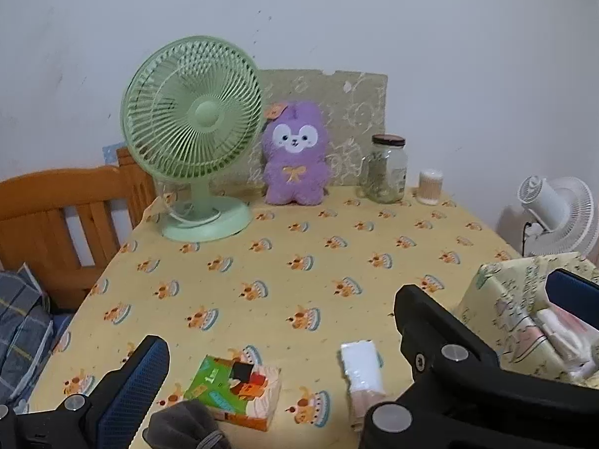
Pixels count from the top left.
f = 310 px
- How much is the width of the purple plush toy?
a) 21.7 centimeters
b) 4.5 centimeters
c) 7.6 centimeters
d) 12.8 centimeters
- d
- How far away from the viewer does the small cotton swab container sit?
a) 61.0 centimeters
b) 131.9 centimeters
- a
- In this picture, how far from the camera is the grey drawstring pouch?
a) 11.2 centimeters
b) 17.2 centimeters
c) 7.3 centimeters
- b
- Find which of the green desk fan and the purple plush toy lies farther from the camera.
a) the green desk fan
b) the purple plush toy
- b
